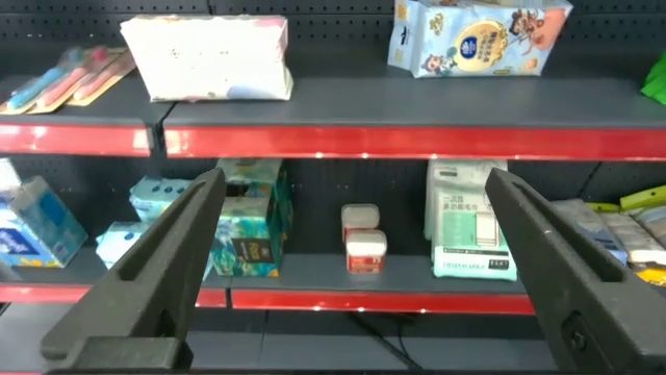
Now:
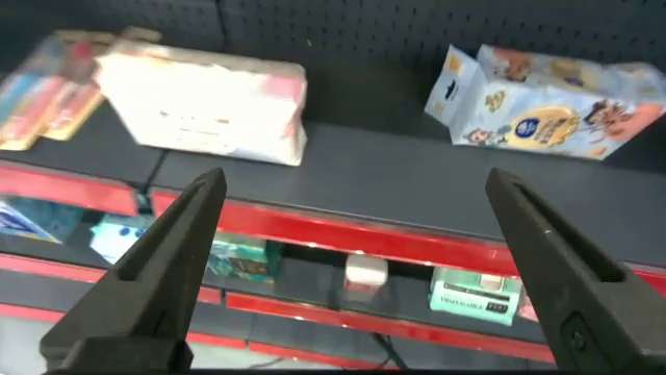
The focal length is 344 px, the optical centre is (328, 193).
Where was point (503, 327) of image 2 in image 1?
[507, 284]
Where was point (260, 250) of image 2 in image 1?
[261, 219]
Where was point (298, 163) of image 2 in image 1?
[288, 96]
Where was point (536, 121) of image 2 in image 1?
[474, 39]
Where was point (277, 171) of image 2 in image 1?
[271, 106]
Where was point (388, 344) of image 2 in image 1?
[404, 353]
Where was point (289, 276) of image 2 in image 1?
[293, 268]
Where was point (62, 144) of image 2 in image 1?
[83, 107]
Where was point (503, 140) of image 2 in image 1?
[453, 63]
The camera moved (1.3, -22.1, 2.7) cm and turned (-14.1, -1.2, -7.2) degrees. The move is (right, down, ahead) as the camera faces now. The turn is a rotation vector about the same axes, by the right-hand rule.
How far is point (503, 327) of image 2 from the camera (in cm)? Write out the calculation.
Same point in image 1: (507, 284)
Lens distortion: small
Corrected for the turn = (507, 284) rotated by (14.1, 1.2, 7.2) degrees = (501, 219)
Parallax in y = 219 − 327 = -108 px
Pixels from centre = 219 − 193 = 26 px
Depth = (focal length × move down − pixels from centre × move ahead) / parallax = (344 × (-22.1) − 26 × 2.7) / (-108) = (-7602.4 − 70.2) / (-108) = -7672.6 / (-108) = 71.0 cm
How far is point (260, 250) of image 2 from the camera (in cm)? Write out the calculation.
Same point in image 1: (261, 219)
Lens distortion: small
Corrected for the turn = (261, 219) rotated by (14.1, 1.2, 7.2) degrees = (270, 126)
Parallax in y = 126 − 250 = -124 px
Pixels from centre = 126 − 193 = -67 px
Depth = (focal length × move down − pixels from centre × move ahead) / parallax = (344 × (-22.1) − (-67) × 2.7) / (-124) = (-7602.4 − (-180.9)) / (-124) = -7421.5 / (-124) = 59.9 cm
